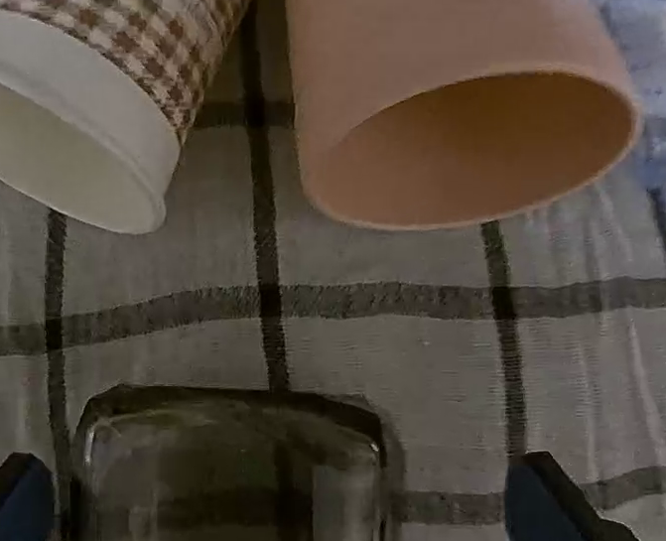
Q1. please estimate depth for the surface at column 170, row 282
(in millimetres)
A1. 156 millimetres, roughly.

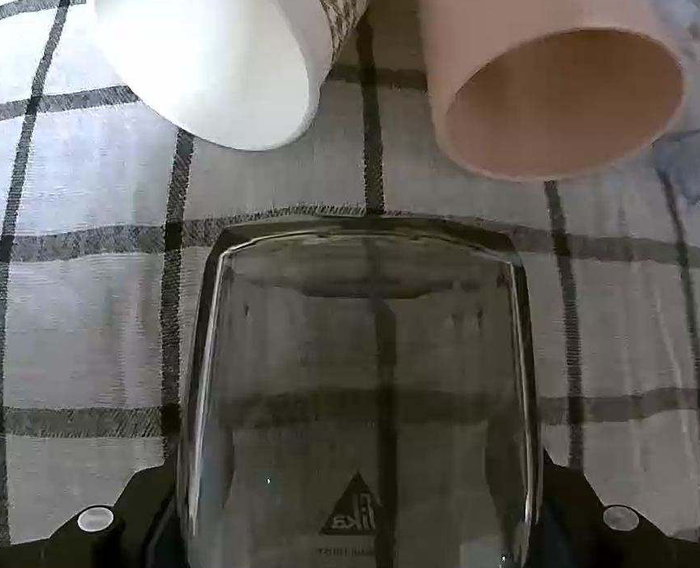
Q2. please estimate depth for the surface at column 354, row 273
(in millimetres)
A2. 87 millimetres, roughly.

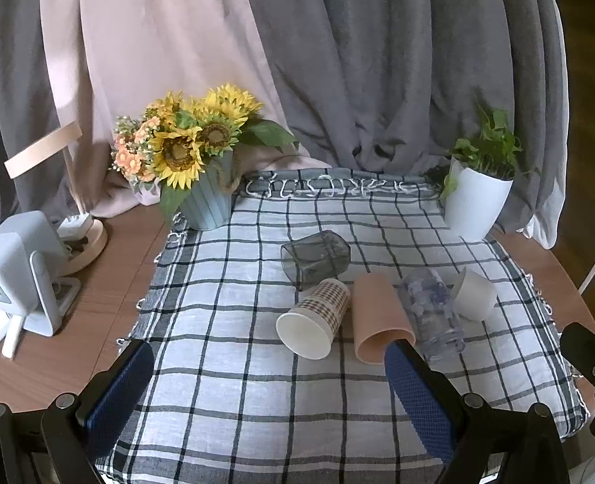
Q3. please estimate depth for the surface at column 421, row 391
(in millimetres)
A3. 77 millimetres, roughly.

